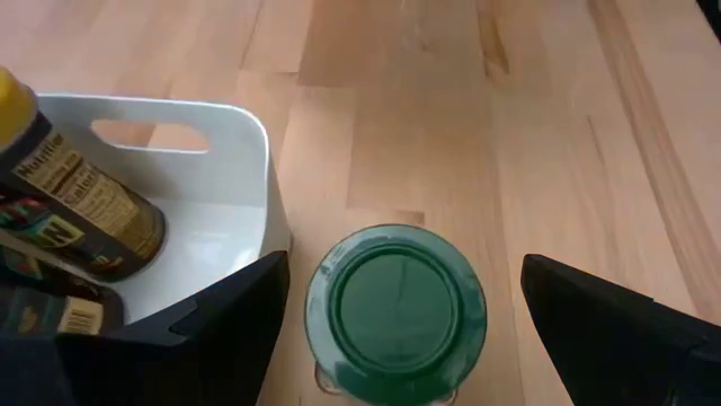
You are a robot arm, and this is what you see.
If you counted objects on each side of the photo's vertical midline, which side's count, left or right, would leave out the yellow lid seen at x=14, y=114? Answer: right
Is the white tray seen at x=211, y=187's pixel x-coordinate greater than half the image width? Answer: no
